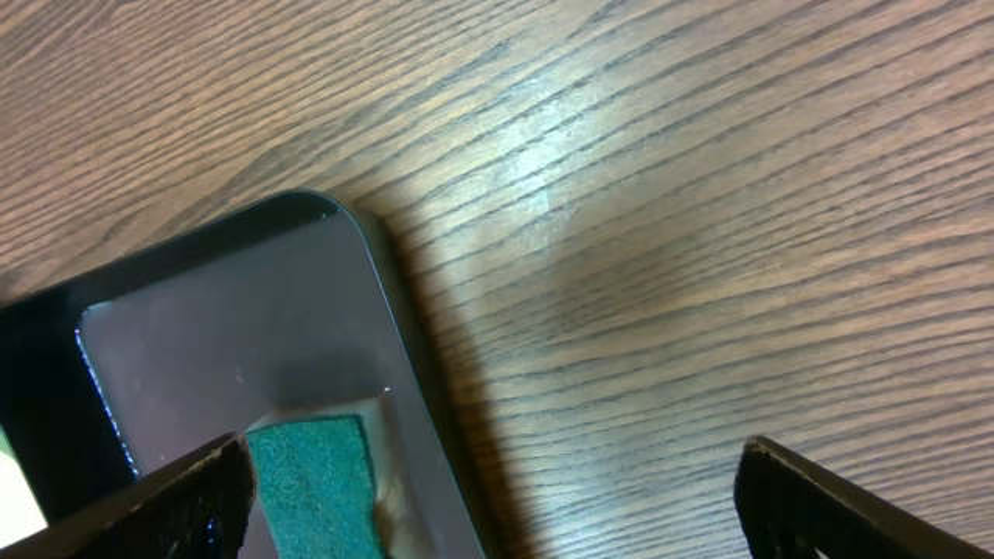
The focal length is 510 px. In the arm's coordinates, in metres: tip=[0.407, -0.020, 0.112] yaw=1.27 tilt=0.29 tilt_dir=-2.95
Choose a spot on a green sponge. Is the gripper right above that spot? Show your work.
Green sponge: pixel (312, 460)
Going straight down, the gripper lands at: (532, 312)
Gap right in the picture ≈ -0.086 m
Gap up in the picture ≈ -0.059 m
Picture right, in the arm's axes = (cos(yaw), sin(yaw)) = (cos(1.27), sin(1.27)) = (0.296, 0.955)
Picture up, in the arm's axes = (-sin(yaw), cos(yaw)) = (-0.955, 0.296)
Move = gap right × picture right + gap up × picture up = -0.086 × (0.296, 0.955) + (-0.059) × (-0.955, 0.296) = (0.031, -0.100) m
Goal = tip + move = (0.407, -0.020) + (0.031, -0.100) = (0.438, -0.120) m
Distance to move = √(0.031² + (-0.100)²) = 0.105 m
Lined up (within 0.02 m)? 0.105 ≥ 0.02, so no
